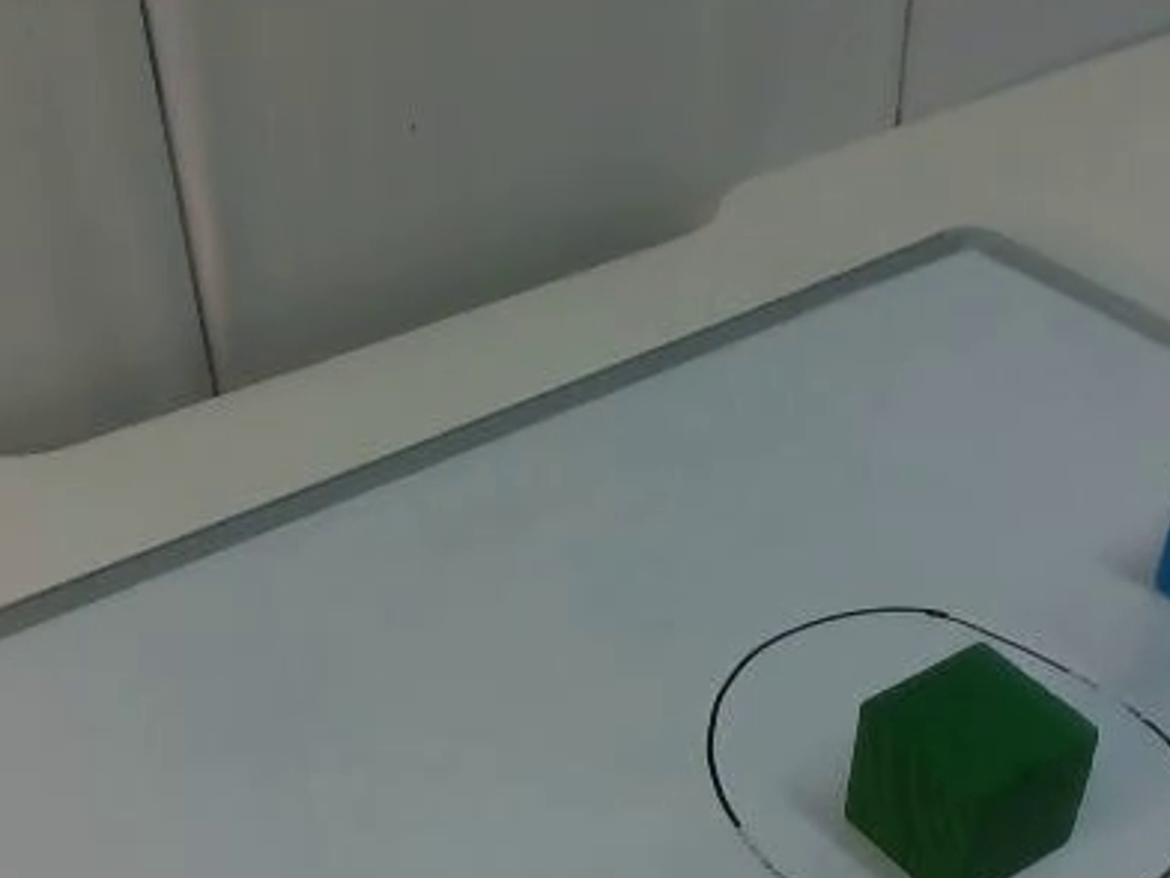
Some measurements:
<question>Exchanging the circle at (789, 700) with the green cube at (968, 754), does the circle at (789, 700) travel toward the image's right or left side?</question>
<answer>right</answer>
<question>With a barrier placed midway between the green cube at (968, 754) and the circle at (789, 700), which side of it in the image, right or left, would the arm reach to grab the circle at (789, 700)?</question>
<answer>left</answer>
